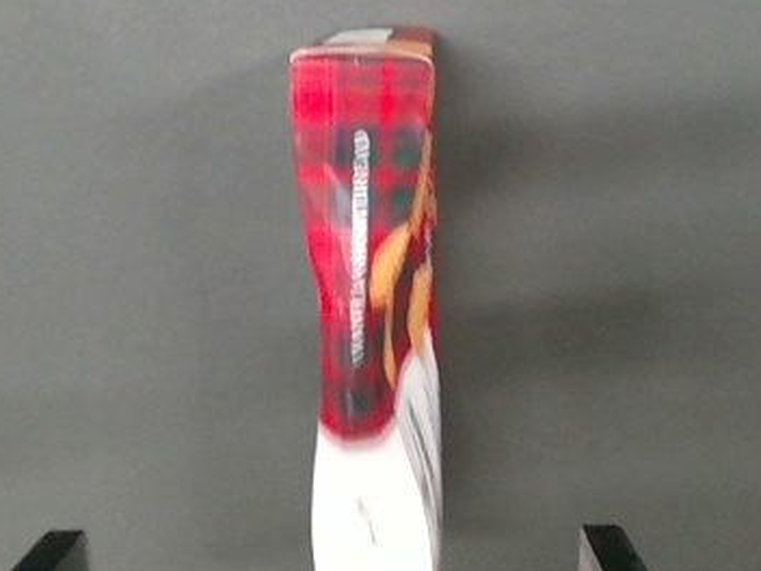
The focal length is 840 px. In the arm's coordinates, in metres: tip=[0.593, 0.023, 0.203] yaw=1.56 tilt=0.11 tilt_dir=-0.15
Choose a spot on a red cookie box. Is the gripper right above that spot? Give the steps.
Red cookie box: at (375, 340)
Spot straight below the gripper: (353, 351)
Error right in the picture ≈ 0.006 m
Error up in the picture ≈ 0.003 m
Picture right, in the arm's axes = (cos(yaw), sin(yaw)) = (cos(1.56), sin(1.56)) = (0.011, 1.000)
Picture up, in the arm's axes = (-sin(yaw), cos(yaw)) = (-1.000, 0.011)
Move = error right * picture right + error up * picture up = 0.006 * (0.011, 1.000) + 0.003 * (-1.000, 0.011) = (-0.003, 0.006) m
New position = tip + move = (0.593, 0.023) + (-0.003, 0.006) = (0.590, 0.029) m
Distance to move = sqrt((-0.003)^2 + 0.006^2) = 0.007 m
Lined up (within 0.02 m)? 0.007 < 0.02, so yes
